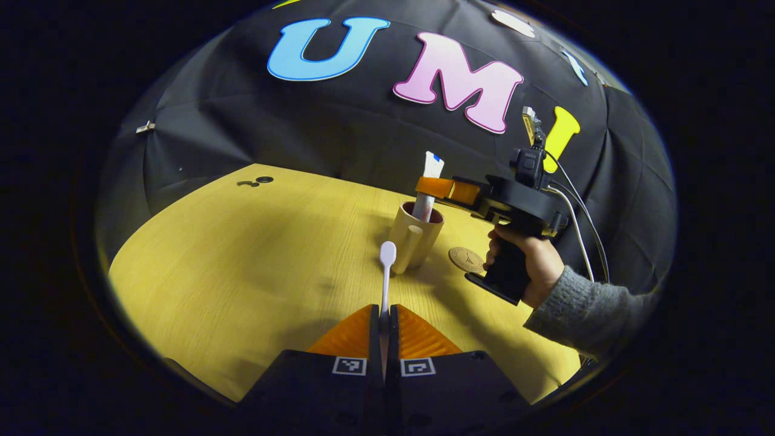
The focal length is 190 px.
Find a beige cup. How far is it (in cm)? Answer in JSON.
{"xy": [413, 237], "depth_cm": 25.5}
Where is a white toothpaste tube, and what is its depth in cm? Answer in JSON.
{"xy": [421, 211], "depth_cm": 28.1}
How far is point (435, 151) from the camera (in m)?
0.513
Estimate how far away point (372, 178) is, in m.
0.581
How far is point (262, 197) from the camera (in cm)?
37.9
